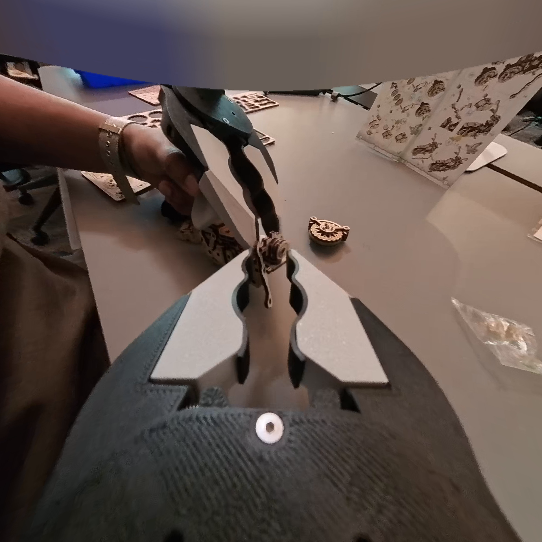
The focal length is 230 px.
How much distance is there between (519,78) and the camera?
0.852ft

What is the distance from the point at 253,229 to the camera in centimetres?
15.4

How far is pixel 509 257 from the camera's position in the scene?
0.256 meters

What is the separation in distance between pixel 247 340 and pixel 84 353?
6.43 inches

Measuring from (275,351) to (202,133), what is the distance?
169mm

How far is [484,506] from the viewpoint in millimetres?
43

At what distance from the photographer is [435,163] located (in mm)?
338

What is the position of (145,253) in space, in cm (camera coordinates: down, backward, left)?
(-1.7, -22.9, 12.6)

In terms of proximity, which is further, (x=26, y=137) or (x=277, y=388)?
(x=26, y=137)

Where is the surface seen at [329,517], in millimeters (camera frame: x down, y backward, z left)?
(42, -39, -10)

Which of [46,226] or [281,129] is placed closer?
[281,129]

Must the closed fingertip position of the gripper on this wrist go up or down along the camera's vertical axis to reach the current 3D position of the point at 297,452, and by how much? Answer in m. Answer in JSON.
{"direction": "down", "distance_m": 0.051}

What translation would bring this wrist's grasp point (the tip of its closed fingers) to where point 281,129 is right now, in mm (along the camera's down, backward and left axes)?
(-247, -268, -19)

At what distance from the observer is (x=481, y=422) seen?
157 millimetres

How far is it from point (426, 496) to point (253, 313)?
0.533 feet

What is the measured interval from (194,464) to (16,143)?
1.170ft

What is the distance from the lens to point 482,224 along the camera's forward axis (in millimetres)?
290

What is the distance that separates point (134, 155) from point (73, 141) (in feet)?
0.238

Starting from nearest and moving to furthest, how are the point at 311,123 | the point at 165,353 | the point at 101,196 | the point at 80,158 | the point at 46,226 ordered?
the point at 165,353
the point at 80,158
the point at 101,196
the point at 311,123
the point at 46,226

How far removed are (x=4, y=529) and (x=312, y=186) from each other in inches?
14.65

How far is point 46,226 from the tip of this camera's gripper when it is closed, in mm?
1609

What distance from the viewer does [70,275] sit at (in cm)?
21.2

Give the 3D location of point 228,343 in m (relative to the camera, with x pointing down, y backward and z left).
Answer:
(0.023, -0.074, 0.014)

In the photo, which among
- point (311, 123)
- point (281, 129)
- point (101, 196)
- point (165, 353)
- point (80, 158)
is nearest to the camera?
point (165, 353)

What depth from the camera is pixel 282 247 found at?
0.152 meters

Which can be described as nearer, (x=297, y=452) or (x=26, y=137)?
(x=297, y=452)

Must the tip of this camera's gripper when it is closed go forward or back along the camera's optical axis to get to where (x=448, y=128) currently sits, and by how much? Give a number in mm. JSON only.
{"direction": "forward", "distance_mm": 165}
